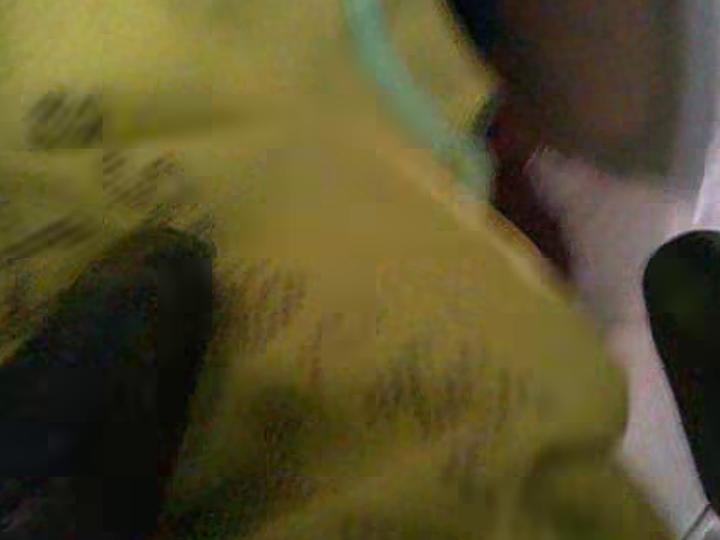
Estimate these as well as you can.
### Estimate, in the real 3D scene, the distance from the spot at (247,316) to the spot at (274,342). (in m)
0.006 metres

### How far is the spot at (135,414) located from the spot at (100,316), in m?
0.011 metres

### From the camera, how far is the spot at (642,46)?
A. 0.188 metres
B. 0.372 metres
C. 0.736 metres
A

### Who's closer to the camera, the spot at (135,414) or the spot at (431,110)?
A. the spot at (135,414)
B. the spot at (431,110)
A

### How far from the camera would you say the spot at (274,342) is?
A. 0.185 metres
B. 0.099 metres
B

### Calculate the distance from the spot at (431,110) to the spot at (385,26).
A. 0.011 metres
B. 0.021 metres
B

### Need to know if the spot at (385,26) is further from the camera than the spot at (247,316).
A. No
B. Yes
B

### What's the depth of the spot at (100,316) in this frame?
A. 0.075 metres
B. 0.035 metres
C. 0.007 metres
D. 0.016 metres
A

